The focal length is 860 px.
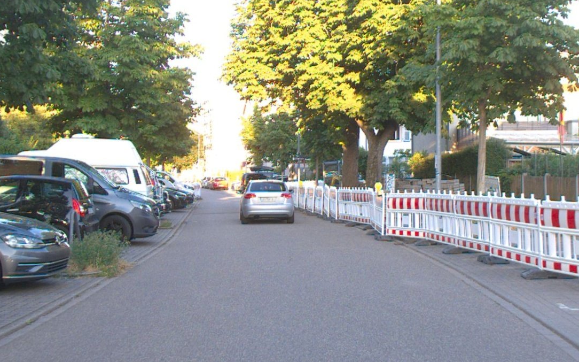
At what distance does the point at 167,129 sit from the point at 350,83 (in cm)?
1192

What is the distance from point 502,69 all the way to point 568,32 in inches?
140

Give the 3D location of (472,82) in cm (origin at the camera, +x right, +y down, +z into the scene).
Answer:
(428, -219, 1989)

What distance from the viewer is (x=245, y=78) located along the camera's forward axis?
121 ft

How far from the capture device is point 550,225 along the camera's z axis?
1242 centimetres

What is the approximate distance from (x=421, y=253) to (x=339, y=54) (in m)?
19.8

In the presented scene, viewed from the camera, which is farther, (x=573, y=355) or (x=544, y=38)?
(x=544, y=38)

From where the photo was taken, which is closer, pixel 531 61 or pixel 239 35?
pixel 531 61

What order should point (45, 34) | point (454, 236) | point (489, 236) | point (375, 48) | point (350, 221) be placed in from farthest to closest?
point (375, 48) → point (350, 221) → point (454, 236) → point (489, 236) → point (45, 34)

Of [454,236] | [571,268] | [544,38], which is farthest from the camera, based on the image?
[544,38]

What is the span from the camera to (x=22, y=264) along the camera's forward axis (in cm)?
1133

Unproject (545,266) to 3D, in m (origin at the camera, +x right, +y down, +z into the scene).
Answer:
(3.74, 1.19, 12.45)

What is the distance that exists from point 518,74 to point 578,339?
47.7 feet

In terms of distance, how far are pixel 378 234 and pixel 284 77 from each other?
20057 millimetres

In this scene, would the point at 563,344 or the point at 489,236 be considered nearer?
the point at 563,344

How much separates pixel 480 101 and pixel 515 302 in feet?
38.3

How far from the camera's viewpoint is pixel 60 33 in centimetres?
1600

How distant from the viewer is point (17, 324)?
9167mm

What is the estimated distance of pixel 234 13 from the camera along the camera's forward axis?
130 ft

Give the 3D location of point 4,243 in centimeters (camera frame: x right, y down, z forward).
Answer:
(-361, 75, 1124)

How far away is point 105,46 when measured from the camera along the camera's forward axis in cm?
2846

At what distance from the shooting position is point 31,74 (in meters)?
13.9

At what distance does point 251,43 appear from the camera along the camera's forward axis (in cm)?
3625
